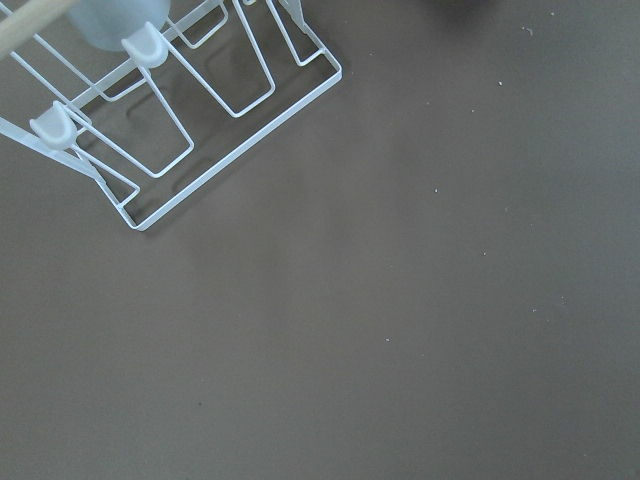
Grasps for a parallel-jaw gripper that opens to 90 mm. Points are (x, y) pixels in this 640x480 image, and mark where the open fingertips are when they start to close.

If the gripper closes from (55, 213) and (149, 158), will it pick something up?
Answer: No

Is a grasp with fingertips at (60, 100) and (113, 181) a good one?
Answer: Yes

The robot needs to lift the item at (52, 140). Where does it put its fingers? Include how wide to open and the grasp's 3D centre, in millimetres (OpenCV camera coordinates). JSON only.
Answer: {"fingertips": [[50, 161], [110, 123]], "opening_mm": 43, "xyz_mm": [-146, -61, 282]}

